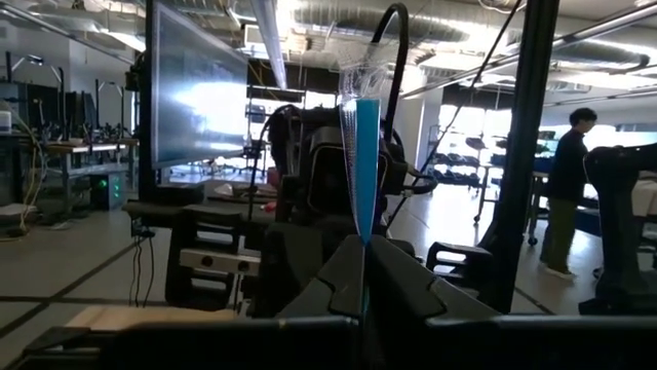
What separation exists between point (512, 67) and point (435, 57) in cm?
106.6

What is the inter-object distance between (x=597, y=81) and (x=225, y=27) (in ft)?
17.06

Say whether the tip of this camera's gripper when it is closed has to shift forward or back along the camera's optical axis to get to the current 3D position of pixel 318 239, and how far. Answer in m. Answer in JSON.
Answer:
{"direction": "forward", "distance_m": 0.069}

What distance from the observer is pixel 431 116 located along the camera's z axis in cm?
516.2

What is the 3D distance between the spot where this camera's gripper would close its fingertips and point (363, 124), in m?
0.04

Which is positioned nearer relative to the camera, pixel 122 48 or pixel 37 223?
pixel 37 223

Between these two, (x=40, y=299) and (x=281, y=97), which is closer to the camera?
(x=40, y=299)

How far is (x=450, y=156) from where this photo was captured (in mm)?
4768

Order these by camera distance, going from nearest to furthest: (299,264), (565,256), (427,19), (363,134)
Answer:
(363,134) < (299,264) < (565,256) < (427,19)

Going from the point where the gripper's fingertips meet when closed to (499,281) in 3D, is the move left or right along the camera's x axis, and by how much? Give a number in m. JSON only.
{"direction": "right", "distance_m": 0.266}

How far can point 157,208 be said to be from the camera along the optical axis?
897 millimetres

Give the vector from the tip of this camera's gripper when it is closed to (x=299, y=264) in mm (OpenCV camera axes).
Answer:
(-26, 18, 52)

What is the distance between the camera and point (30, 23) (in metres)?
4.14

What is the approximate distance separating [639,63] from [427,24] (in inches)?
104.05

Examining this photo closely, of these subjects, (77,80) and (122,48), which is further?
(122,48)

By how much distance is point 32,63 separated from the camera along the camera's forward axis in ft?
13.31

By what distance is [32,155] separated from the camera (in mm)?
3506

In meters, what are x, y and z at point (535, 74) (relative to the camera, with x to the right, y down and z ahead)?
(0.312, -0.174, 0.504)

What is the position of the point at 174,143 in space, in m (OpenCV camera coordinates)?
(-0.468, -0.135, 0.987)

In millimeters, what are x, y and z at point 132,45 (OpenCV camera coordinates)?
(-2873, -2069, 4773)

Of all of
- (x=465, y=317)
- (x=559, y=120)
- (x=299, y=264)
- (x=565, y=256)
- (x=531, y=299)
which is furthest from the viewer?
(x=559, y=120)

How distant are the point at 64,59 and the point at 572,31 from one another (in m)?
6.34

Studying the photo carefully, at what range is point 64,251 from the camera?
110.46 inches

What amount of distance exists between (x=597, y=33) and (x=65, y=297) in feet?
17.55

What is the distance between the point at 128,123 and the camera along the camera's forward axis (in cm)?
482.7

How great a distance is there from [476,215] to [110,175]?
4.79 m

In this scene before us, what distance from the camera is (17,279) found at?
230.7 centimetres
